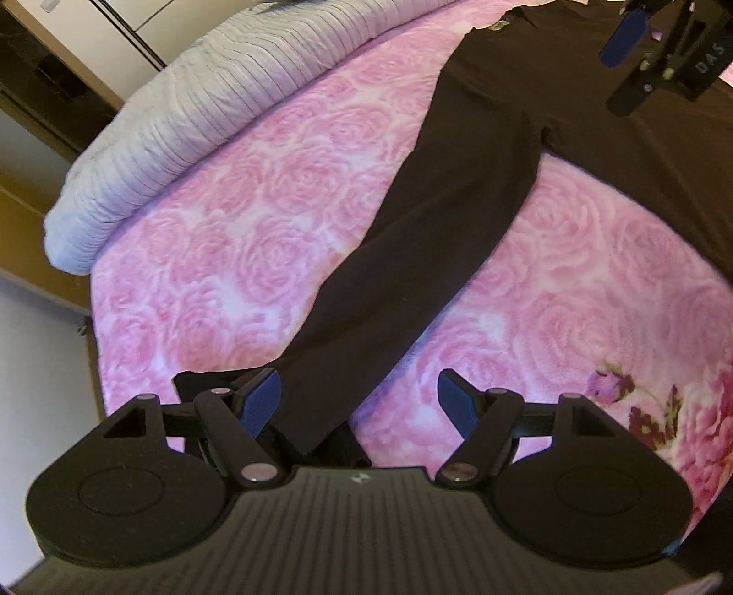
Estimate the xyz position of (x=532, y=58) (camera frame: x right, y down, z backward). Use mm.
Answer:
(267, -368, -387)

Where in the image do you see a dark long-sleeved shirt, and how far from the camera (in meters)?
(481, 151), 0.369 meters

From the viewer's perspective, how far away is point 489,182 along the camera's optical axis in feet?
1.150

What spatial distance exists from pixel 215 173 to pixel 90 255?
0.365m

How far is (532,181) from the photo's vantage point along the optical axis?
33.0 cm

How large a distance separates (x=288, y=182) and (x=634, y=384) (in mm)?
492

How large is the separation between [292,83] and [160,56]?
1429mm

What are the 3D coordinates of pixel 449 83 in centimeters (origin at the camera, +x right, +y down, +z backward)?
(13.2, -31.5, -42.8)

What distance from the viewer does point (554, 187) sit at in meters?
0.318

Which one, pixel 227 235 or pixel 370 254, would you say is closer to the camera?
pixel 370 254

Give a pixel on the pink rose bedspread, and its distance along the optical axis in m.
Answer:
[237, 256], 0.450 m

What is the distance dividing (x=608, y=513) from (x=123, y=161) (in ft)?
2.373

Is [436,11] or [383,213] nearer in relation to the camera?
[383,213]

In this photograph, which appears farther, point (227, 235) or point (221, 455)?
point (227, 235)

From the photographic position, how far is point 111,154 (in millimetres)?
495

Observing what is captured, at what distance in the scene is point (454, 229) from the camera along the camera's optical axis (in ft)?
1.134

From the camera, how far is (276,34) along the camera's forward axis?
1.609 ft

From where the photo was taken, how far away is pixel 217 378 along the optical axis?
343 millimetres

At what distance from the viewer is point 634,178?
274mm
